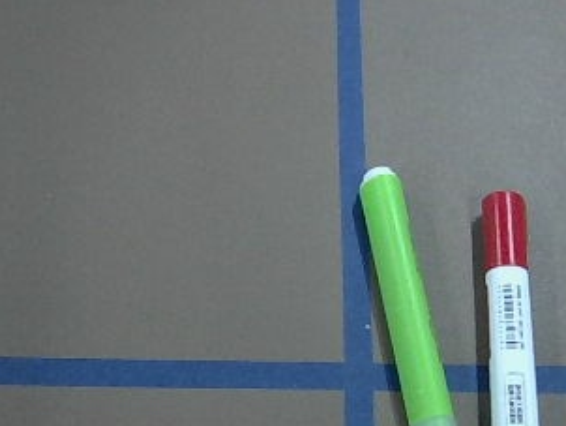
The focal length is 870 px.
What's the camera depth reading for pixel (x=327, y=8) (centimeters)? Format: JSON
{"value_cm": 38.3}
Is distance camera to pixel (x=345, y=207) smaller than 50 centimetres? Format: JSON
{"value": true}
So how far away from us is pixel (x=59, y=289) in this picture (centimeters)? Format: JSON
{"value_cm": 31.5}
